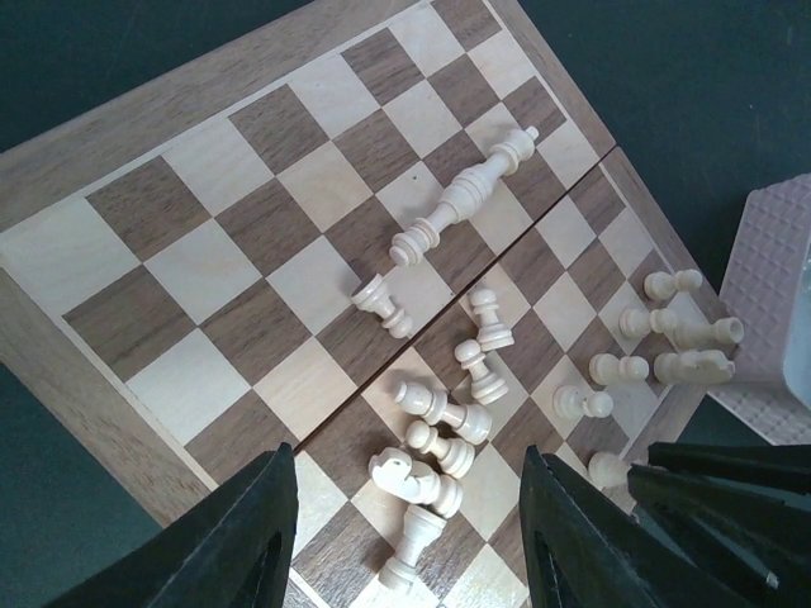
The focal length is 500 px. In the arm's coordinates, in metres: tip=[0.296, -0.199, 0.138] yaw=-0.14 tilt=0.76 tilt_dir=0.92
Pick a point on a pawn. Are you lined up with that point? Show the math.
Pawn: pixel (454, 455)
Where the gripper would land if lowered straight down: (296, 442)
Offset right in the image ≈ 0.061 m
Offset up in the image ≈ -0.005 m
Image right, in the arm's axes = (cos(yaw), sin(yaw)) = (cos(-0.14), sin(-0.14)) = (0.990, -0.140)
Image up, in the arm's axes = (-sin(yaw), cos(yaw)) = (0.140, 0.990)
Move = offset right × image right + offset up × image up = 0.061 × (0.990, -0.140) + (-0.005) × (0.140, 0.990) = (0.060, -0.013) m
New position = tip + move = (0.296, -0.199) + (0.060, -0.013) = (0.356, -0.212) m
Distance to move = √(0.060² + (-0.013)²) = 0.061 m
Lined up (within 0.02 m)? 0.061 ≥ 0.02, so no
